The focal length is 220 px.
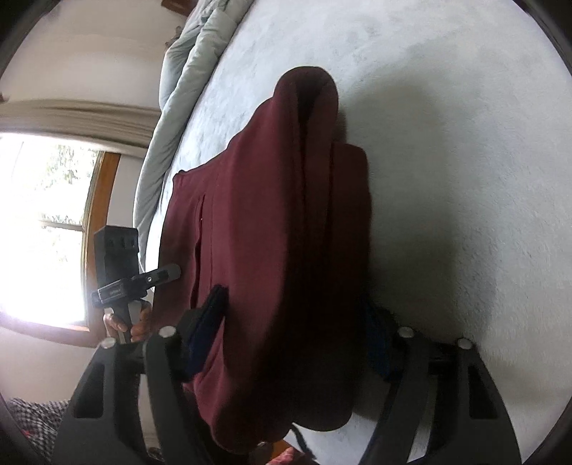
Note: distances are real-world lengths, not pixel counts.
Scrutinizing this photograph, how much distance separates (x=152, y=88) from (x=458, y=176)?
6.765 ft

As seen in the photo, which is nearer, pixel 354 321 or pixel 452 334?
pixel 452 334

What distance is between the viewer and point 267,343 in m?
0.093

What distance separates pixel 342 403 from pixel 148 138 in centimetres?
167.6

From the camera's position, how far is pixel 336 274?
113mm

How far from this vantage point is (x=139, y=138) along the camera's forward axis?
1163 millimetres

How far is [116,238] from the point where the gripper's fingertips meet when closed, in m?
0.270

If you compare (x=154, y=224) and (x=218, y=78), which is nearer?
(x=218, y=78)

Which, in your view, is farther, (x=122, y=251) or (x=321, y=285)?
(x=122, y=251)

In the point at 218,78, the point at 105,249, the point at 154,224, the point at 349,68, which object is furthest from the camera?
the point at 154,224

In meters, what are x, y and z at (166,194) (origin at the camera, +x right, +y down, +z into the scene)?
(-0.424, -0.144, 0.685)

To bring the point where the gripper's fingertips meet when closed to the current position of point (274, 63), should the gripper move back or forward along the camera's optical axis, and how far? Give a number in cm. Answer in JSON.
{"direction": "forward", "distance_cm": 14.3}

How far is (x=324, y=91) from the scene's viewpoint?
11.7 centimetres

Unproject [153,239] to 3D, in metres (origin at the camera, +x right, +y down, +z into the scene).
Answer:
(-0.507, 0.017, 0.727)

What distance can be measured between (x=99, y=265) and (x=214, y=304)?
256mm

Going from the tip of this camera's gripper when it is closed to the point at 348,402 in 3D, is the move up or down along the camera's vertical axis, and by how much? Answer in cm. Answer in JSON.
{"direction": "down", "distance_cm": 6.4}

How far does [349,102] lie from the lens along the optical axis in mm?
143

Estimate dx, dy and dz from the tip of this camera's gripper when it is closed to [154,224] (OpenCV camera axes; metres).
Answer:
(-0.522, -0.079, 0.628)

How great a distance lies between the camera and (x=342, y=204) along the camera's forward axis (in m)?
0.117

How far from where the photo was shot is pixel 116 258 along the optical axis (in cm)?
23.6

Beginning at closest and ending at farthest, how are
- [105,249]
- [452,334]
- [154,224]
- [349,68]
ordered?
[452,334] → [349,68] → [105,249] → [154,224]

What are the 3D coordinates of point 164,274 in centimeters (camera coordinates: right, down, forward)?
(-15.3, 5.1, 24.3)

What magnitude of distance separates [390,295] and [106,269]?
1.057 feet

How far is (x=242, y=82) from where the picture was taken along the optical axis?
37.2cm

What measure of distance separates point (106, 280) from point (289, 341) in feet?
0.874

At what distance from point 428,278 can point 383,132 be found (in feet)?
0.300

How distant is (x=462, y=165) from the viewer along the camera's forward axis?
80 millimetres
